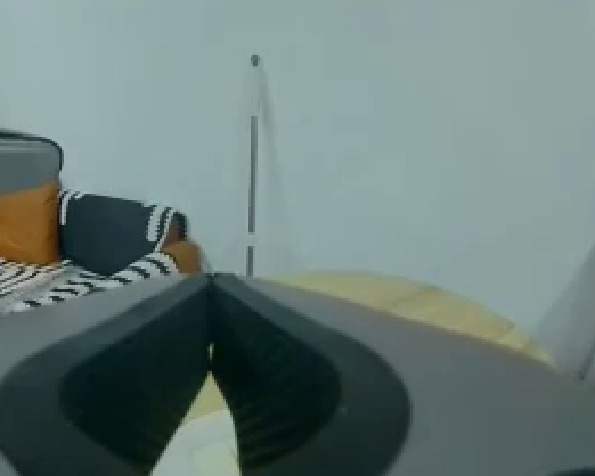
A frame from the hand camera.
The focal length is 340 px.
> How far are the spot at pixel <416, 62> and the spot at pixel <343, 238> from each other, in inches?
20.3in
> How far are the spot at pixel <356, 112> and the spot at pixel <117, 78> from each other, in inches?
33.6in
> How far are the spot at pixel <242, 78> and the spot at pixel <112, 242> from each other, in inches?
31.4in
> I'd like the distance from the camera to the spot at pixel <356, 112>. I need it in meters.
0.859m
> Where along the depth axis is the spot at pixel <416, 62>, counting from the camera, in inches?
30.0in
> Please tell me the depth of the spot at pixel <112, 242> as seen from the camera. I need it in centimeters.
121.4cm
